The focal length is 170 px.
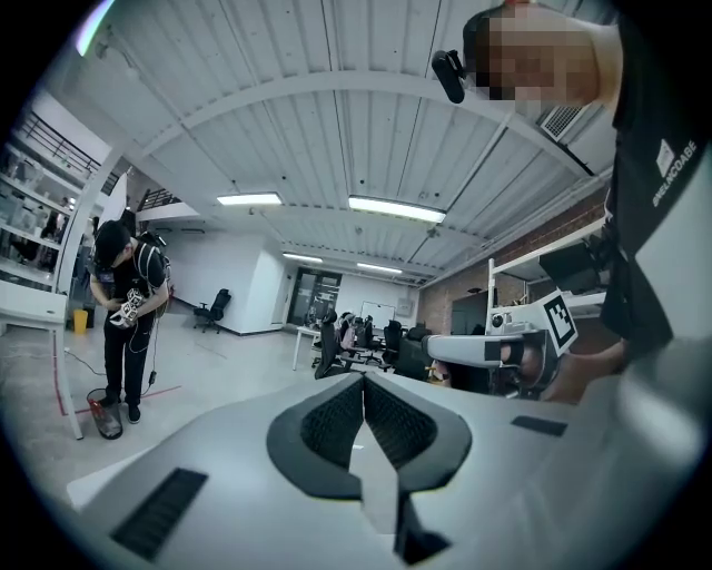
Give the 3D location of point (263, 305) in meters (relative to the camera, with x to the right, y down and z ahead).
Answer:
(-2.619, 0.486, 4.266)

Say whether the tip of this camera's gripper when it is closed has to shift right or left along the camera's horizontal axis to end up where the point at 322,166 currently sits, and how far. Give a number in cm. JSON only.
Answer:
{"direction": "left", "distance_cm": 46.7}

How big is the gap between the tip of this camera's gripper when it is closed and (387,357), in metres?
2.872

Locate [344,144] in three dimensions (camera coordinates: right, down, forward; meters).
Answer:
(-0.151, -1.547, 1.483)

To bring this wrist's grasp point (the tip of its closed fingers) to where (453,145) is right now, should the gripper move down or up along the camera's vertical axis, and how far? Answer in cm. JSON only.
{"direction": "up", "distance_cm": 144.1}

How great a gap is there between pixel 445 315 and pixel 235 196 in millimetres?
4560

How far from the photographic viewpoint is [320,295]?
4710mm

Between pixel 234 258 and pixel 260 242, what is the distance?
33.47 inches

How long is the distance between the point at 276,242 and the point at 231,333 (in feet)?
8.916

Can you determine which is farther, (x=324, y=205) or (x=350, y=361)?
(x=324, y=205)

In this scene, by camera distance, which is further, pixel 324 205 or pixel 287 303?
pixel 287 303

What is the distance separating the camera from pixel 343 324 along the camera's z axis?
3122 millimetres

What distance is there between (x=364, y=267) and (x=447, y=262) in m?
2.173

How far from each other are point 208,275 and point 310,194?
3.694 meters

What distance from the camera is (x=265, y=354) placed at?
2949 millimetres

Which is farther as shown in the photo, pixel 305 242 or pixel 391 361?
pixel 305 242

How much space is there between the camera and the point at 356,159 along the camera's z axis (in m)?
1.672

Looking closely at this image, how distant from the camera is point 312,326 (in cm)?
288.7

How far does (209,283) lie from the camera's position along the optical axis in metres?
3.636

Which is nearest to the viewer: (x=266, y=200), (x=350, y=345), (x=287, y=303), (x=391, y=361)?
(x=266, y=200)

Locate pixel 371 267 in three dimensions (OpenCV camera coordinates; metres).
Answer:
(0.329, -0.527, 4.348)

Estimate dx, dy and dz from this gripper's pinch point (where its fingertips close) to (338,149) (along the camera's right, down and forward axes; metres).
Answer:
(-0.227, -1.599, 1.455)

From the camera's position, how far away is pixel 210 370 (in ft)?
5.486

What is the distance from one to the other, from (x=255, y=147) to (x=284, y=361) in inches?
134.43

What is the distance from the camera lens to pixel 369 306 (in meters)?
4.634

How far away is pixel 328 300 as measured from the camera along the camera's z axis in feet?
15.405

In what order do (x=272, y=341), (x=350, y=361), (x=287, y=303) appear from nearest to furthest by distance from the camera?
(x=350, y=361), (x=272, y=341), (x=287, y=303)
